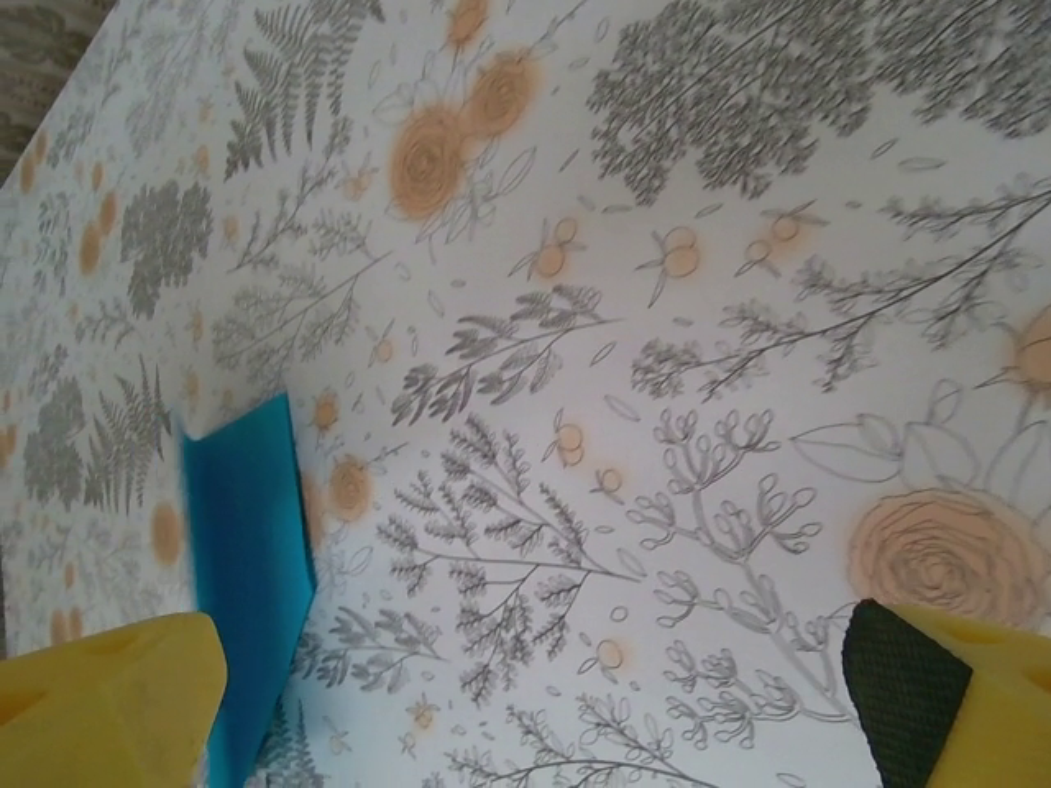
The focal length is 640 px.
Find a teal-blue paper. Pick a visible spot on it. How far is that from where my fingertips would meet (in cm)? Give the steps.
Where the fingertips would meet: pixel (538, 637), depth ~ 9.3 cm
Teal-blue paper: pixel (253, 575), depth ~ 32.0 cm
Ahead = object depth - fingertip depth = 32.0 - 9.3 = 22.7 cm
Right of the fingertips ~ -14.0 cm
Down from the fingertips ~ 5.6 cm
Straight-line distance = sqrt(ahead**2 + right**2 + down**2) = sqrt(22.7**2 + (-14.0)**2 + 5.6**2) = 27.3 cm
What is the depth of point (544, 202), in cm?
22.0
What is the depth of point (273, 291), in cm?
32.3
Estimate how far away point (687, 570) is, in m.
0.186
